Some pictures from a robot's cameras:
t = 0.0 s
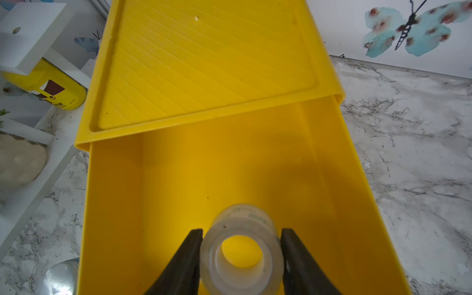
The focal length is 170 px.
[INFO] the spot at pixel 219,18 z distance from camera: 14.2 centimetres
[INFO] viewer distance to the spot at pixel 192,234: 8.7 centimetres
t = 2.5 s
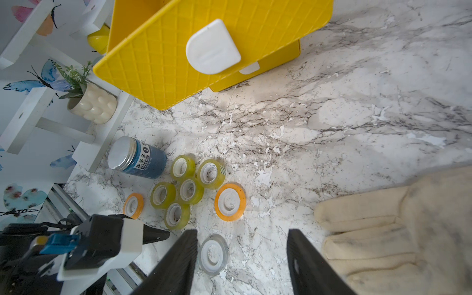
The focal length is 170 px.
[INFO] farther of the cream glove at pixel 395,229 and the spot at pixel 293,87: the spot at pixel 293,87
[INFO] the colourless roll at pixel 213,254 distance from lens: 25.5 centimetres
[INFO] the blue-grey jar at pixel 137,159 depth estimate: 30.9 centimetres
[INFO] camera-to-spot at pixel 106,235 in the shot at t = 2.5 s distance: 13.1 centimetres
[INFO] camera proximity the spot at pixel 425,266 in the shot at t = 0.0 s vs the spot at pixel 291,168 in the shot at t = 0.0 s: the spot at pixel 291,168 in the shot at t = 0.0 s
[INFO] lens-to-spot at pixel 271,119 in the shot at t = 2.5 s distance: 28.9 centimetres
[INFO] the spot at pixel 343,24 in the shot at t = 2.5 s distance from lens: 29.1 centimetres
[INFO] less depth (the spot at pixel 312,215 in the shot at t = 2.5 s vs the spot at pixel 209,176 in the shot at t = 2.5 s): the spot at pixel 312,215 in the shot at t = 2.5 s
